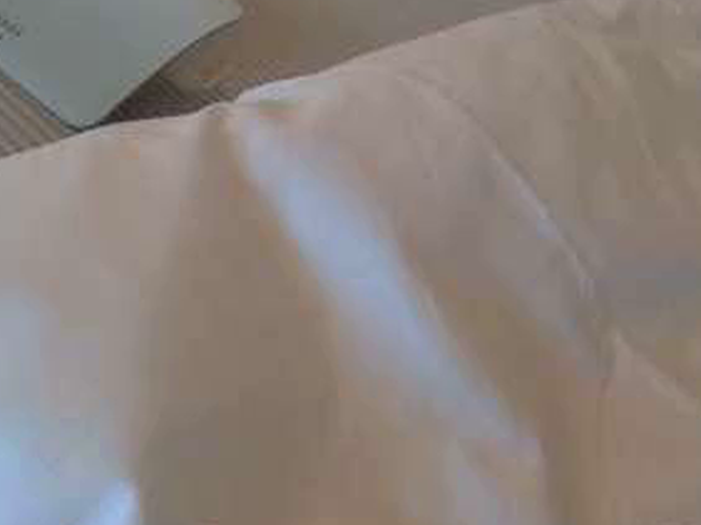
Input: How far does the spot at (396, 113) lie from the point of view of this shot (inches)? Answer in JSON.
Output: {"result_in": 14.9}
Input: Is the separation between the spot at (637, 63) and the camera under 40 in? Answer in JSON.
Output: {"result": true}
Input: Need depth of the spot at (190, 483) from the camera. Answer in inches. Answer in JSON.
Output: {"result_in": 9.3}
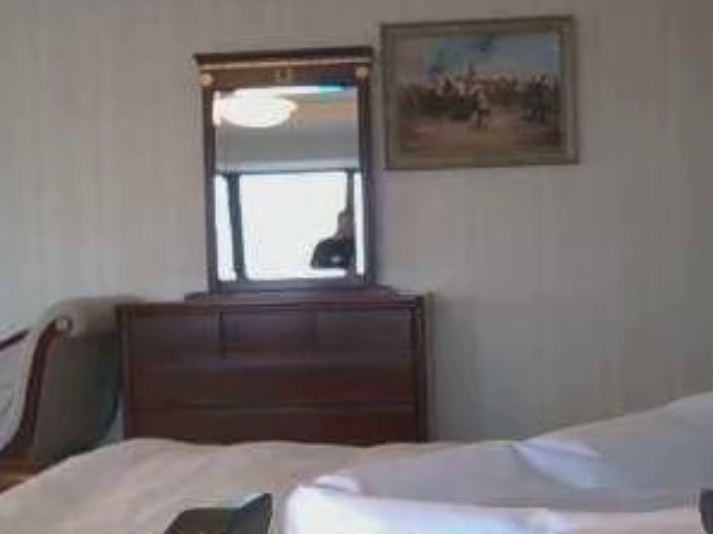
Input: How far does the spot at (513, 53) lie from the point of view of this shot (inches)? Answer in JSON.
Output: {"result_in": 149.1}
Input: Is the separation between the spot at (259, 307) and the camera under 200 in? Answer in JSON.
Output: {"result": true}
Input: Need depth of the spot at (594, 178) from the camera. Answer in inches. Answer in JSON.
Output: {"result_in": 147.7}
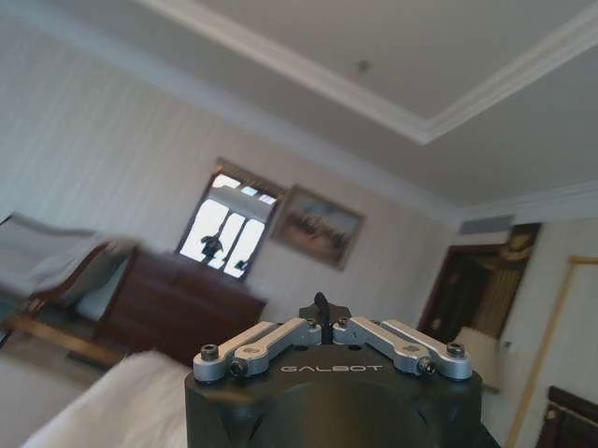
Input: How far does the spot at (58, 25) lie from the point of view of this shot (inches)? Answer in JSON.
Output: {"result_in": 125.7}
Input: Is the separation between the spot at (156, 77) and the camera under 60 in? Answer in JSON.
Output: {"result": false}
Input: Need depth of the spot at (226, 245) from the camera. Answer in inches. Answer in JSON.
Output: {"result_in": 135.0}
